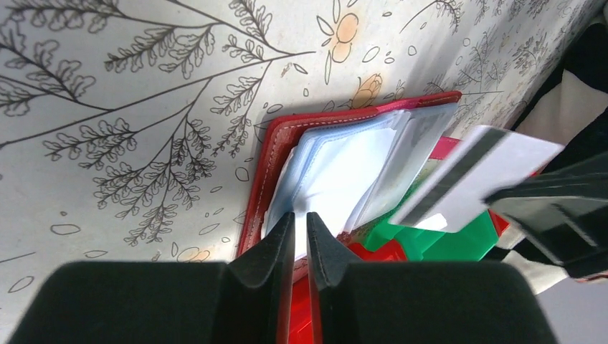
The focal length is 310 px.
### Straight-line distance, gripper fingertips to the dark red card holder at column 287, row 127?
Options: 1 centimetre | 5 centimetres | 3 centimetres | 2 centimetres
5 centimetres

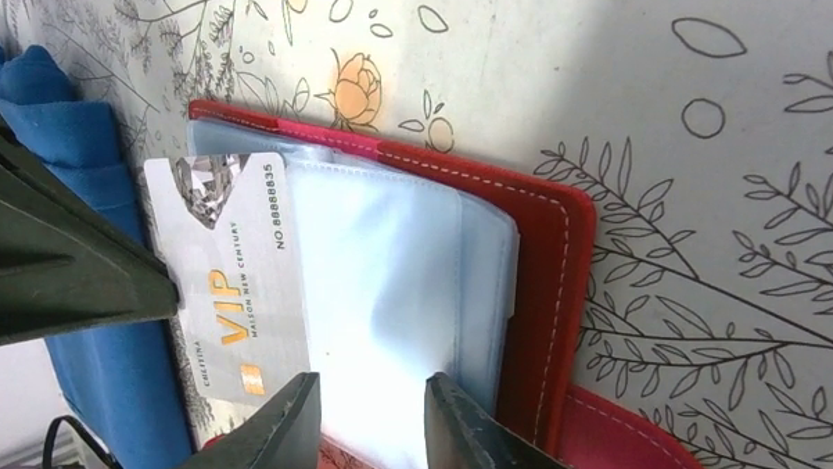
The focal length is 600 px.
### Straight-line distance, gripper fingertips to the blue cloth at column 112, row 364?
Options: 22 centimetres | 109 centimetres | 64 centimetres | 38 centimetres
22 centimetres

